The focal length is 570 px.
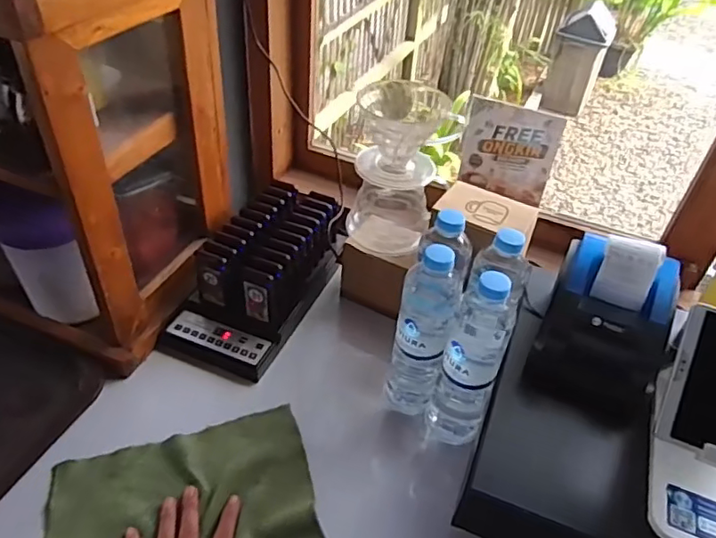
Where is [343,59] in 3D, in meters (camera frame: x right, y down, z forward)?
(-0.070, -0.997, 2.707)

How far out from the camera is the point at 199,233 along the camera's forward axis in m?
0.848

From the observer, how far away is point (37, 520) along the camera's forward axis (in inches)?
22.64

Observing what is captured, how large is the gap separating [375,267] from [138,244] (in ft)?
1.064

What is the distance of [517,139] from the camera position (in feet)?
3.003

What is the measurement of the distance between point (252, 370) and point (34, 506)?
270 mm

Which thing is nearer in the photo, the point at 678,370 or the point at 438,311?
the point at 678,370

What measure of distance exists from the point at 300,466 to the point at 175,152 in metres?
0.496

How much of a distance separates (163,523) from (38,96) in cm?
42.6

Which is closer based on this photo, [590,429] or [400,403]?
[590,429]

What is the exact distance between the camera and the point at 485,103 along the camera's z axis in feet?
2.997

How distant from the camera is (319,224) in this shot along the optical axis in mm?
818

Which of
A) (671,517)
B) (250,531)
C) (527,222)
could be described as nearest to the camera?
(671,517)

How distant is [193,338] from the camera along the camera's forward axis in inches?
29.85

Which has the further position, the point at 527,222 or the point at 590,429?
the point at 527,222

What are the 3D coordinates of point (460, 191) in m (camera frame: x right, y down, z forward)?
(0.134, -0.100, 0.740)

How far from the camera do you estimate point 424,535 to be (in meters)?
0.585

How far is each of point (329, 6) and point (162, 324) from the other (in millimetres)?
2032

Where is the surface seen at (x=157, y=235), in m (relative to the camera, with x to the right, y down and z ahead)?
(-0.277, -0.046, 0.786)

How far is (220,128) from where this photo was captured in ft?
2.559

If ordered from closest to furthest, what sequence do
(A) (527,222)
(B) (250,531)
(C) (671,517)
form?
(C) (671,517)
(B) (250,531)
(A) (527,222)

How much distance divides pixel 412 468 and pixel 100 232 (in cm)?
43.8

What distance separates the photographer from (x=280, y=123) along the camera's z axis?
92.9 centimetres
